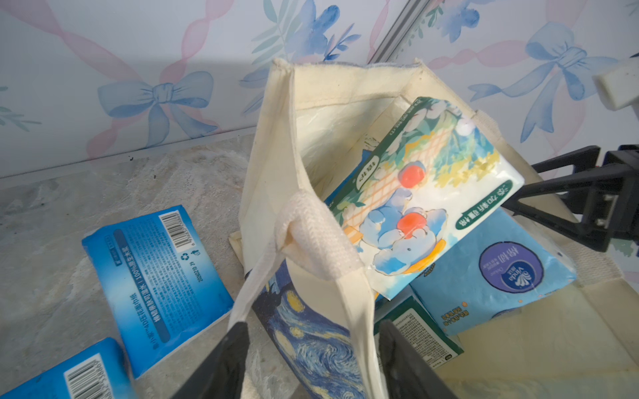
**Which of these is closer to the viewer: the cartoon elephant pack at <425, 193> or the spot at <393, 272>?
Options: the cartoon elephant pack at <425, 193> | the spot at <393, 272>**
the cartoon elephant pack at <425, 193>

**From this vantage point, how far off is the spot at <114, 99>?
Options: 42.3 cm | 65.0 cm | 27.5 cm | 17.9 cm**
27.5 cm

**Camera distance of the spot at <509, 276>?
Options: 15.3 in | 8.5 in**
8.5 in

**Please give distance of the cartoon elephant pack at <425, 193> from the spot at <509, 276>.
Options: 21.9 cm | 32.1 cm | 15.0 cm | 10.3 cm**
15.0 cm

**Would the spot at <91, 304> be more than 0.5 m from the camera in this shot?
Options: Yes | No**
No

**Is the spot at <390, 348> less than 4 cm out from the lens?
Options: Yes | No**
No

